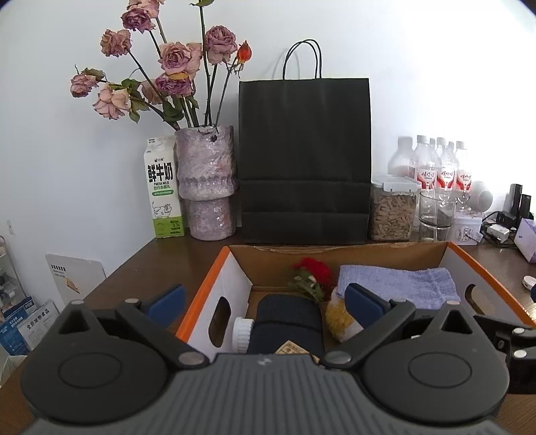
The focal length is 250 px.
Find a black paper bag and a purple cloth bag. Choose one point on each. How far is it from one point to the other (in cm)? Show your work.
Black paper bag: pixel (305, 160), depth ≈ 45.5 cm
Purple cloth bag: pixel (395, 284), depth ≈ 24.5 cm
Gap in the image plane ≈ 19.8 cm
Depth gap = 45.5 - 24.5 = 21.0 cm
Total distance = √(gap in the image plane² + depth gap²) = √(19.8² + 21.0²) = 28.9 cm
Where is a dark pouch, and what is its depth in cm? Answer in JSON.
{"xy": [284, 321], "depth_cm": 23.2}
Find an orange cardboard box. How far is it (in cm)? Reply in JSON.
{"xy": [214, 274], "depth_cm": 26.6}
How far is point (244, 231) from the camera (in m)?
0.513
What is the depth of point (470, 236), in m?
0.417
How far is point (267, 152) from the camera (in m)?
0.463
